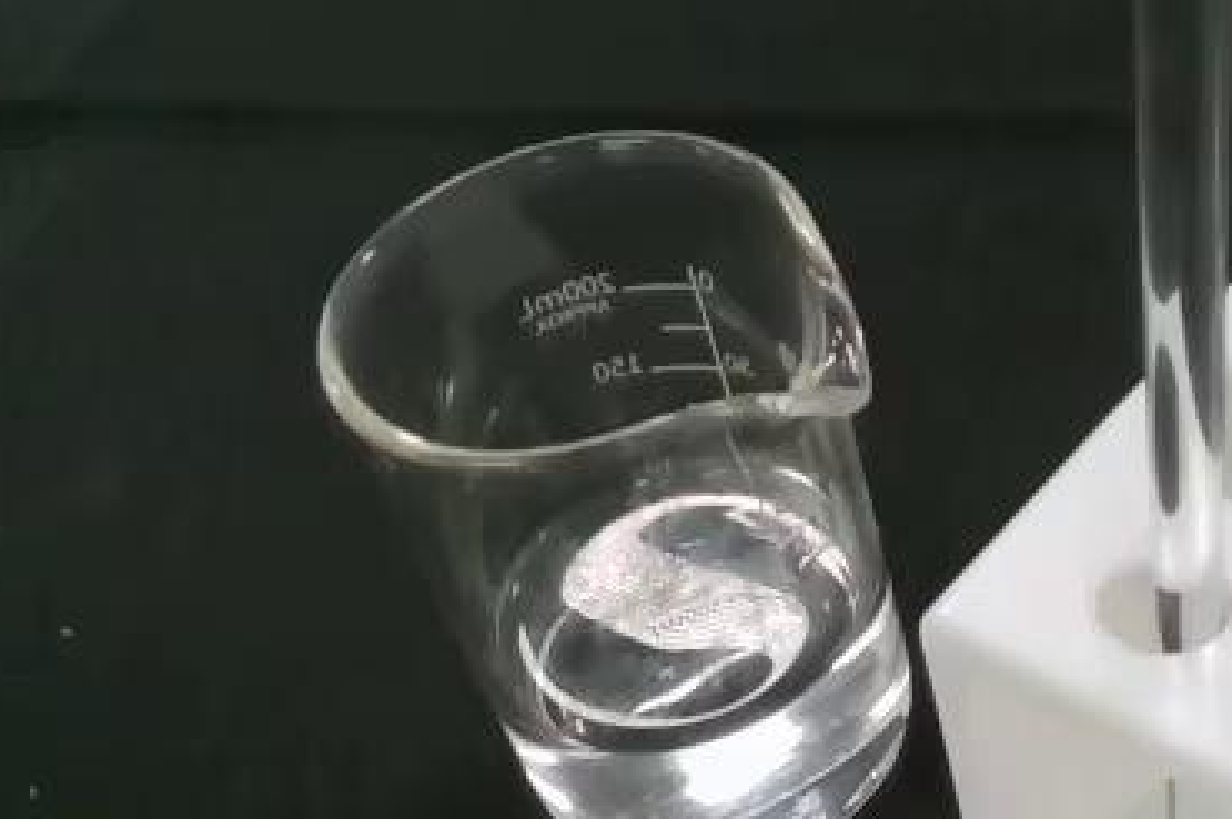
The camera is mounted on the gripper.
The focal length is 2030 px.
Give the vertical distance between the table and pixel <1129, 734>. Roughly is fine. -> 86 mm.
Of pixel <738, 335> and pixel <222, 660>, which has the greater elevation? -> Pixel <738, 335>.
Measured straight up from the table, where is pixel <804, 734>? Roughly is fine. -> 25 mm.
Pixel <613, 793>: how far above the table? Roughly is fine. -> 24 mm.
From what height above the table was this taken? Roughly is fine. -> 267 mm.
